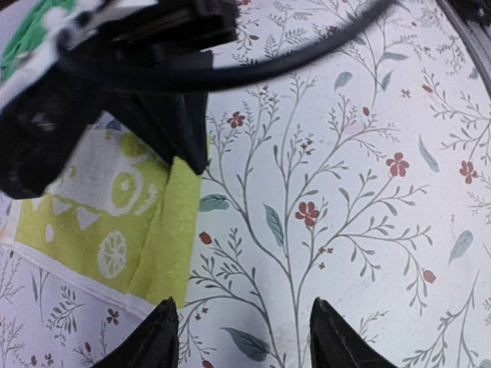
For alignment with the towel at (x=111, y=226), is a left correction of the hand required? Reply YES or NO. YES
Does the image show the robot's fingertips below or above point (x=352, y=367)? above
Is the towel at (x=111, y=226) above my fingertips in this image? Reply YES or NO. YES
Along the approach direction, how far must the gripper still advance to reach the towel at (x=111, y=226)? 0.077 m
